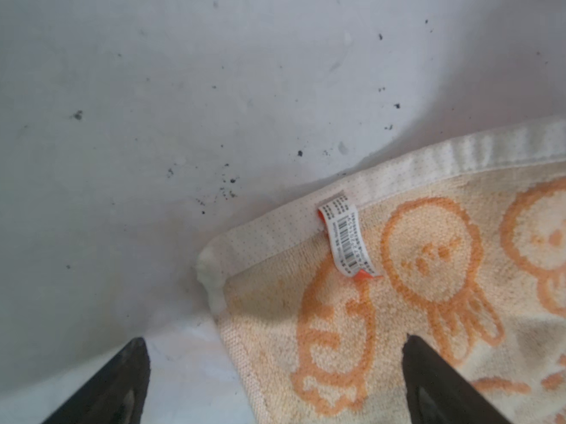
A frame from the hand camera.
1. From the TCP, which is closer: the barcode tag at (340, 216) or the cream towel at (531, 228)?
the barcode tag
